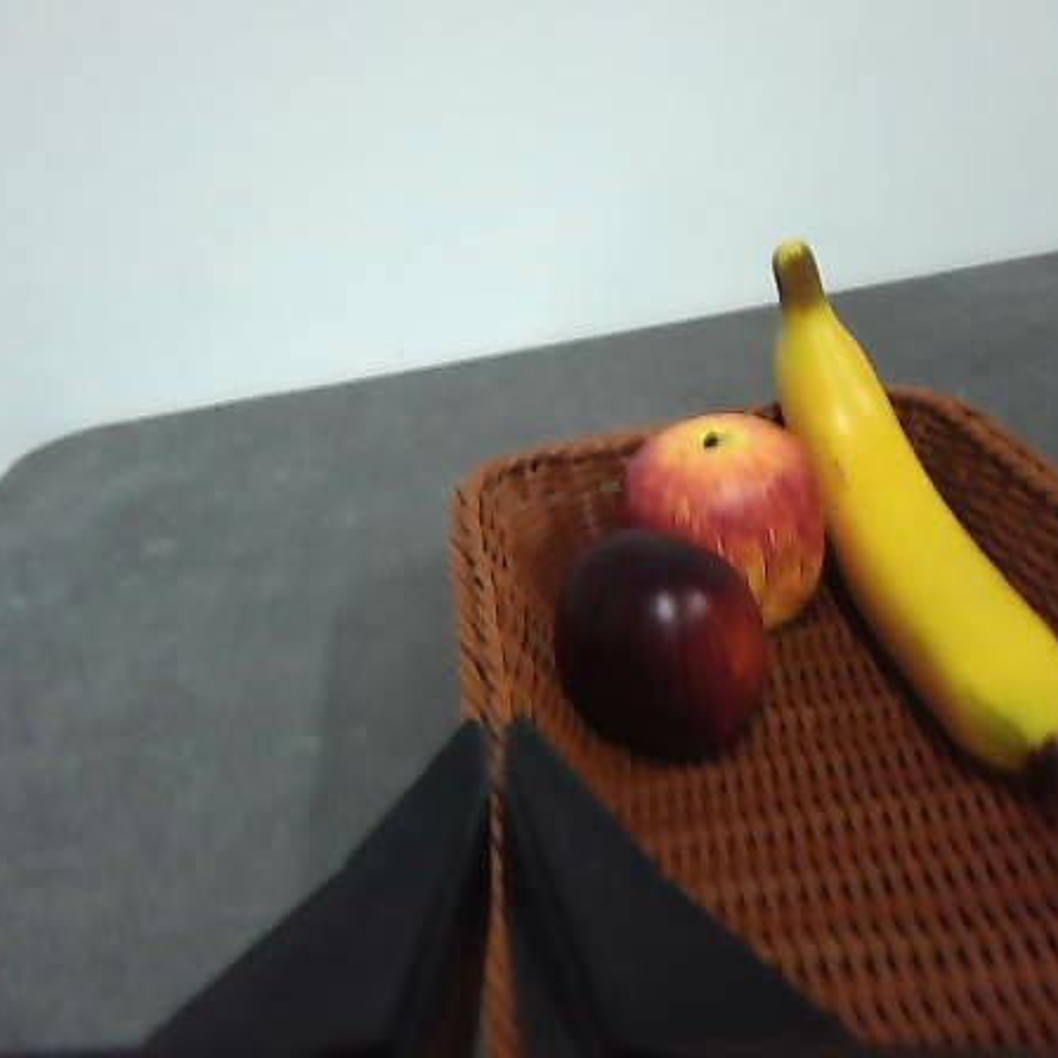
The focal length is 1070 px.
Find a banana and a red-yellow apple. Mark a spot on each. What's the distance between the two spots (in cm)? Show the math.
Banana: at (969, 643), depth ~ 29.5 cm
Red-yellow apple: at (723, 478), depth ~ 35.0 cm
Gap in the image plane ~ 7.2 cm
Depth gap = 35.0 - 29.5 = 5.5 cm
Distance = sqrt(gap in the image plane**2 + depth gap**2) = sqrt(7.2**2 + 5.5**2) = 9.1 cm
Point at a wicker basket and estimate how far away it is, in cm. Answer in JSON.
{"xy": [948, 910], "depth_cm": 26.4}
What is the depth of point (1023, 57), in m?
0.695
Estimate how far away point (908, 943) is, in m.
0.258
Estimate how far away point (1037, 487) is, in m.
0.338
